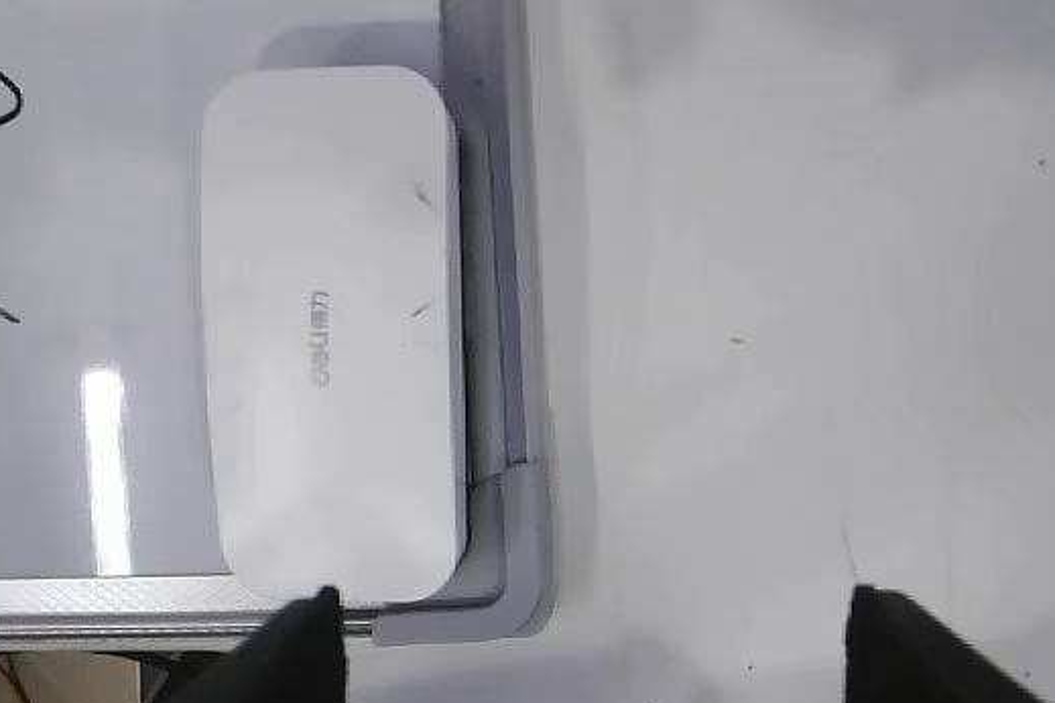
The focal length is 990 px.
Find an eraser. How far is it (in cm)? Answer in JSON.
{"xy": [334, 336], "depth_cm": 24.3}
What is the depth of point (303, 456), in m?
0.248
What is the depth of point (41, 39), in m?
0.279
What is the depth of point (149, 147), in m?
0.279
